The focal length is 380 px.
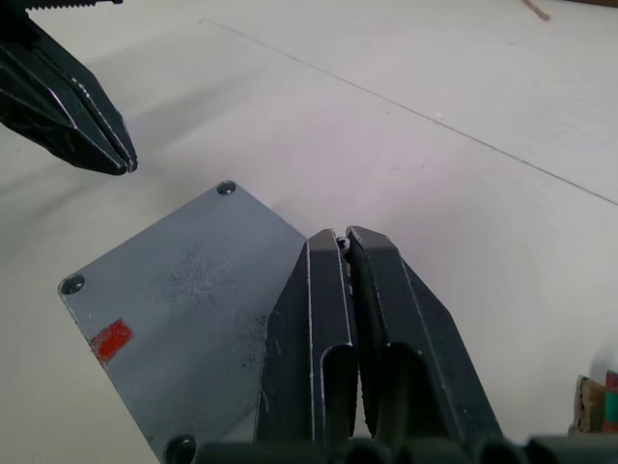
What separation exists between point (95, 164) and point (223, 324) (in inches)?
3.08

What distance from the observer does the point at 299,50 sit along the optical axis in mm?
364

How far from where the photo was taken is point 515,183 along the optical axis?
22.0 cm

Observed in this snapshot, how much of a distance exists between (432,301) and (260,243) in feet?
0.236

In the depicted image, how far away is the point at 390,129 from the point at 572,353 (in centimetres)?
17.3

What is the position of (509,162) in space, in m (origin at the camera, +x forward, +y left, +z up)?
(0.233, -0.122, 0.042)

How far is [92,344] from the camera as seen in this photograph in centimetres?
10.8

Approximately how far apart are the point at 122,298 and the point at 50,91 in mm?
77

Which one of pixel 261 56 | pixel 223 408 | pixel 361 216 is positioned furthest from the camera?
pixel 261 56

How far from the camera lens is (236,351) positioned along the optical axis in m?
0.108

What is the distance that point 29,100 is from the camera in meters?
0.127

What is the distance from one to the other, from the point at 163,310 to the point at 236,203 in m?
0.048

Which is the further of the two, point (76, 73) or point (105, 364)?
point (76, 73)

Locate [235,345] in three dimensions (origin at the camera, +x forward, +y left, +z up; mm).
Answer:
(109, 22, -33)

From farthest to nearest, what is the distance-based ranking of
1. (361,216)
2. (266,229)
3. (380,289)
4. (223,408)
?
1. (361,216)
2. (266,229)
3. (223,408)
4. (380,289)

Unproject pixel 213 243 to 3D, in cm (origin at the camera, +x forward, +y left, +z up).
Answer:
(12.9, 3.3, -0.4)

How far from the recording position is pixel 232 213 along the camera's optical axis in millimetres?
139

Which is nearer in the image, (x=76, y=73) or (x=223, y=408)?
(x=223, y=408)

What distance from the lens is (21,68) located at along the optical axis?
12.7 cm

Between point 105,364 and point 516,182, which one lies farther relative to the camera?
point 516,182

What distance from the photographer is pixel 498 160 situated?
0.769 feet

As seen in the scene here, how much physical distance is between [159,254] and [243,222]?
1.19 inches

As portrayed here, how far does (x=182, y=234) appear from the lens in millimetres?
131
